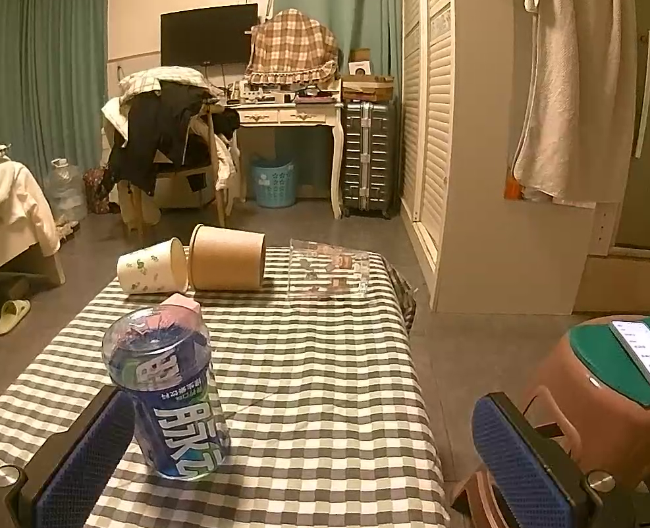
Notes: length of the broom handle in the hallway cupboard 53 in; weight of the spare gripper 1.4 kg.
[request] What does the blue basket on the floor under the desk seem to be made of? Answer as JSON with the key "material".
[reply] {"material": "plastic"}
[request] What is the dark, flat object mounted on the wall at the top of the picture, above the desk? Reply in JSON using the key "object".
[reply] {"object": "television or monitor screen"}
[request] Let me know the depth of the checked table located at (x=306, y=491). [centimeters] Reply in plain English.
[reply] Depth: 24 cm.
[request] For this photo, is the spot at (x=538, y=333) or the spot at (x=145, y=287) closer to the camera? Reply in plain English.
[reply] The spot at (x=145, y=287) is closer to the camera.
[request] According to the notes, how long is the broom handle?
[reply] The broom handle is 53 in long.
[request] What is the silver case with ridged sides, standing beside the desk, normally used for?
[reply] It is normally used for carrying clothes and belongings when travelling.
